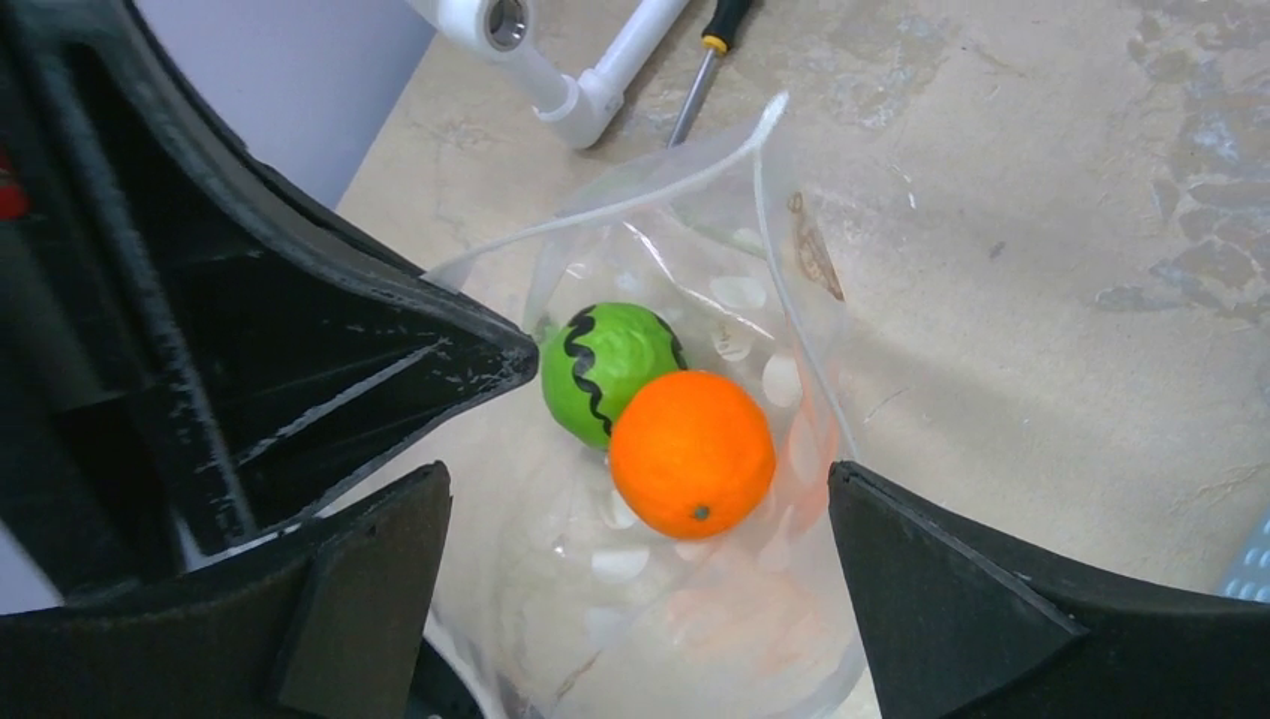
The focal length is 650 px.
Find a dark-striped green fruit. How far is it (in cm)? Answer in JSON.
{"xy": [608, 357], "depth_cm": 32.6}
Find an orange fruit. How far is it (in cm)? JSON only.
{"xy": [691, 453], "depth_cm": 27.8}
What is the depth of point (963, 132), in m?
0.362
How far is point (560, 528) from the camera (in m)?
0.417
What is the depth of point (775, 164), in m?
0.401
